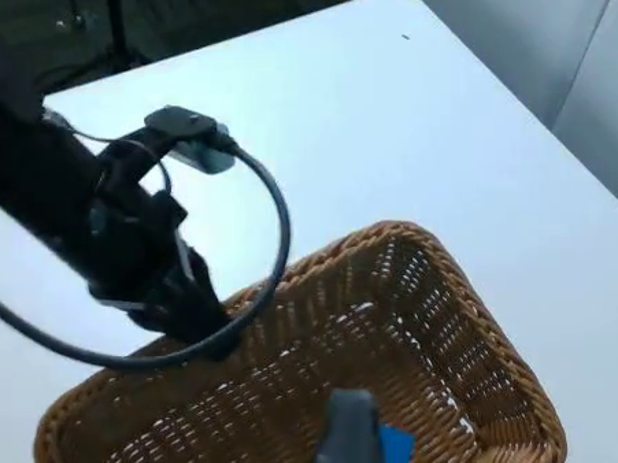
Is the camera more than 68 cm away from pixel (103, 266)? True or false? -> False.
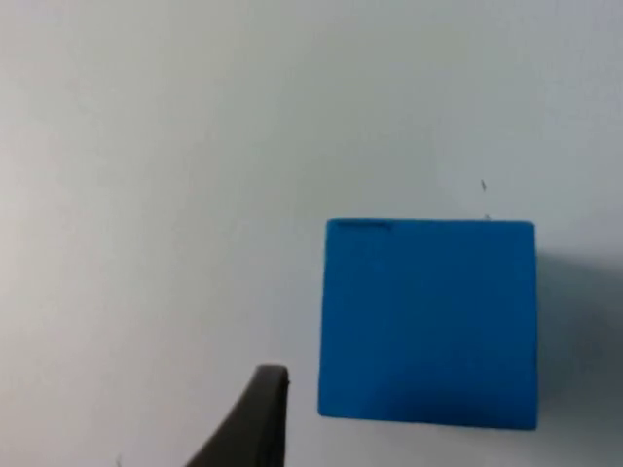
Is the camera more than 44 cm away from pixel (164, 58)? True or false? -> False.
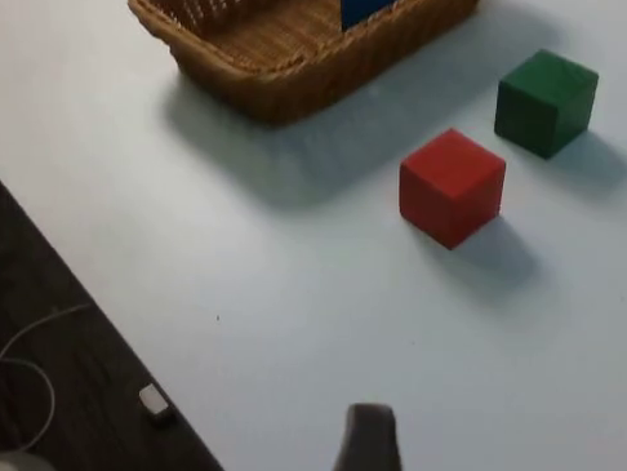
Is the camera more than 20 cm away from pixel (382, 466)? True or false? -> False.
